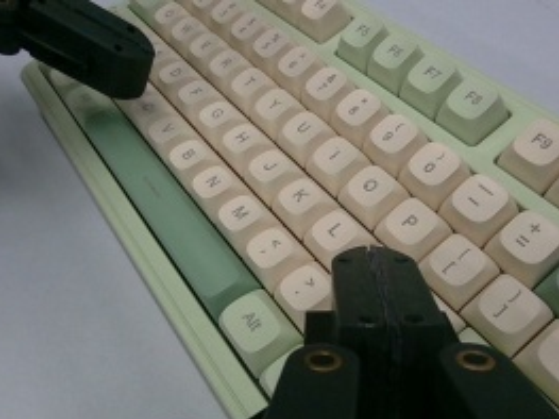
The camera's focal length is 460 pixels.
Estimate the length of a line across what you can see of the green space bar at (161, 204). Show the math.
Actual span ≈ 1.7 cm
Edge pixels: (143, 217), (182, 190)
Span in pixels = √((182 − 143)² + (217 − 190)²) = 47 px
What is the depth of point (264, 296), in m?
0.14
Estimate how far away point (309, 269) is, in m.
0.14
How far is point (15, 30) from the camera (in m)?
0.16
